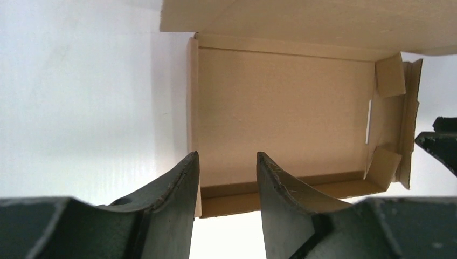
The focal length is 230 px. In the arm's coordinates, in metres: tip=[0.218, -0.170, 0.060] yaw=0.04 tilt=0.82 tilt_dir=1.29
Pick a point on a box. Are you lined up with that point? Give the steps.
Box: pixel (303, 83)
Spot straight below the gripper: (207, 144)
Gap right in the picture ≈ 0.095 m
Gap up in the picture ≈ 0.053 m
Picture right, in the arm's axes = (cos(yaw), sin(yaw)) = (cos(0.04), sin(0.04)) = (0.999, 0.040)
Picture up, in the arm's axes = (-sin(yaw), cos(yaw)) = (-0.040, 0.999)
Move = gap right * picture right + gap up * picture up = 0.095 * (0.999, 0.040) + 0.053 * (-0.040, 0.999) = (0.093, 0.057) m
Goal = tip + move = (0.218, -0.170) + (0.093, 0.057) = (0.311, -0.113) m
Length of the move = sqrt(0.093^2 + 0.057^2) = 0.109 m
Lined up (within 0.02 m)? 0.109 >= 0.02, so no
